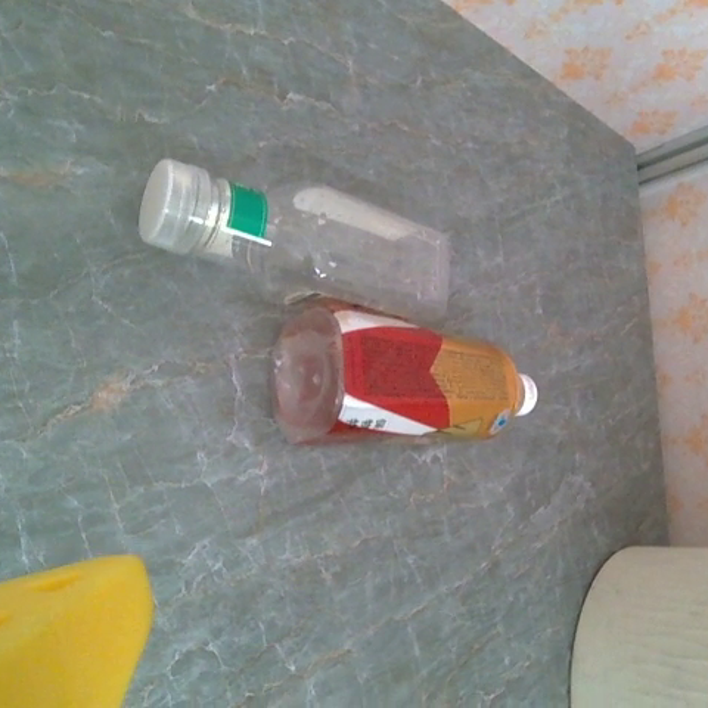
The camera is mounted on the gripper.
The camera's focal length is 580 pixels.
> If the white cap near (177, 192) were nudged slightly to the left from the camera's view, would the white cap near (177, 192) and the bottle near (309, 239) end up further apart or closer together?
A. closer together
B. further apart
B.
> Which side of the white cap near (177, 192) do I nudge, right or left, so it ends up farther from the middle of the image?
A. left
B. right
B.
